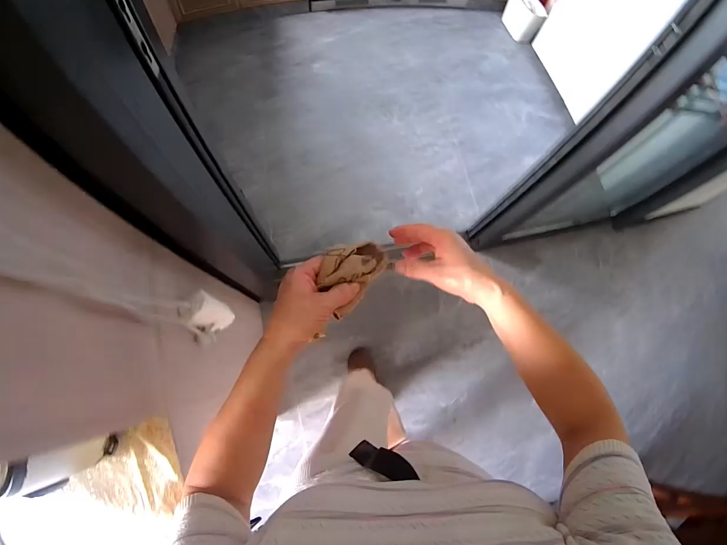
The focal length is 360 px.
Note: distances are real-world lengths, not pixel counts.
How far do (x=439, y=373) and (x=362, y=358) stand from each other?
28.4 cm

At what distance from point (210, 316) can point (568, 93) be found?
5.441 ft

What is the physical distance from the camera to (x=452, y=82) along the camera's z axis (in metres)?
1.379

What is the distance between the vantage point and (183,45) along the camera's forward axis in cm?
130.2

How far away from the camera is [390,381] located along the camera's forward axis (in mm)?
1186

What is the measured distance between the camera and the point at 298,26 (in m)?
1.387

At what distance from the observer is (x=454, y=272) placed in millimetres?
374

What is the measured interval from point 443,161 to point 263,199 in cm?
70.9

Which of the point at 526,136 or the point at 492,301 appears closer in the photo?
the point at 492,301

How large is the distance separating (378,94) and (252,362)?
4.423ft

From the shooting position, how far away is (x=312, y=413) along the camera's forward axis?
1.158 meters

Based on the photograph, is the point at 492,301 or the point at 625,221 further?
the point at 625,221

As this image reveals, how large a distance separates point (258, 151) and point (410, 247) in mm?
1072

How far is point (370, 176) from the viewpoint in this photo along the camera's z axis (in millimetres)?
1327

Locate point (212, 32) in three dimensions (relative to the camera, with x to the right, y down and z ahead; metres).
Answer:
(-0.714, -1.106, 1.308)

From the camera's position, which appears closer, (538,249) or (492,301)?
(492,301)

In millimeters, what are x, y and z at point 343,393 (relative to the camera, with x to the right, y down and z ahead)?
(-44, 278, 795)

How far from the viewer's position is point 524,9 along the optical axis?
4.325 feet

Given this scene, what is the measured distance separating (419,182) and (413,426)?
34.72 inches

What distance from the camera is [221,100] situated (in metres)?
1.334

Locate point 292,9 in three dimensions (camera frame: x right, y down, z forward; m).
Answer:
(-0.340, -1.257, 1.381)
